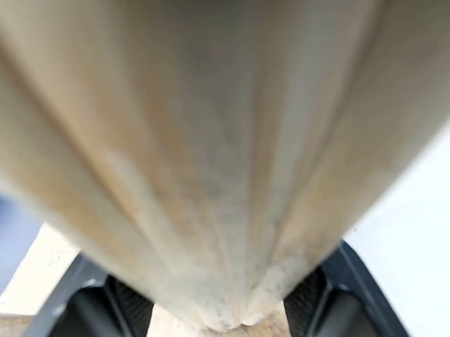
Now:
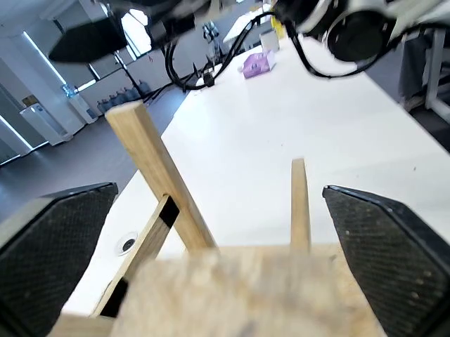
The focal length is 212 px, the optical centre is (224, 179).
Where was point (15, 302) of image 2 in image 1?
on the gripper
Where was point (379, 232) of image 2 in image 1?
on the gripper
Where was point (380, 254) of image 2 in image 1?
on the gripper
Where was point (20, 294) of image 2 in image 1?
on the gripper
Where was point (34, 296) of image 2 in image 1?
on the gripper
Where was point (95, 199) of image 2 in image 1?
on the gripper
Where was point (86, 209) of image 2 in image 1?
on the gripper
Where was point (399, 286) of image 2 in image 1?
on the gripper
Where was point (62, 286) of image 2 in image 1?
on the gripper
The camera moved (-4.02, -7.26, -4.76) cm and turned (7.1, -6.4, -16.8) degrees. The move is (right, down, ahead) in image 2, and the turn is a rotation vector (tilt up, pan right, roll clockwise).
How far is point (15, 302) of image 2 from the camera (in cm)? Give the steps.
Same point in image 1: it moves with the camera, so can't triangulate
Estimated depth ≈ 7.2 cm
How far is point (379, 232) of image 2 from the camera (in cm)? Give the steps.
Same point in image 1: it moves with the camera, so can't triangulate
Estimated depth ≈ 6.9 cm
